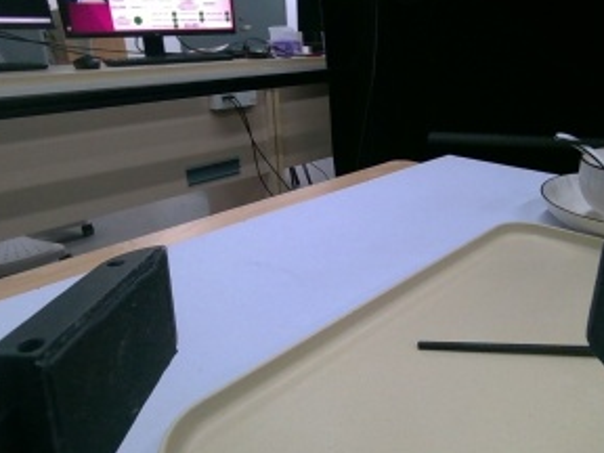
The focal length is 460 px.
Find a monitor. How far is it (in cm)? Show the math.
Pixel: (143, 11)
Opposite edges: (61, 20), (233, 20)
Span in the image = 233 − 61 = 172 px
Physical span ≈ 56.3 cm
Distance from the camera = focal length × physical span ÷ span in the image = 460 × 56.3 ÷ 172 = 150.6 cm
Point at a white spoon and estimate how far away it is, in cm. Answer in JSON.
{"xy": [588, 149], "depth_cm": 43.6}
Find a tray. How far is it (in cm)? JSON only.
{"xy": [361, 412], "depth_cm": 23.1}
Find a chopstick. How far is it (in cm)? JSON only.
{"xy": [531, 349], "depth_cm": 27.0}
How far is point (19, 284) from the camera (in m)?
0.40
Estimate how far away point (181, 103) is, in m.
1.39
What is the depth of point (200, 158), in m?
1.49
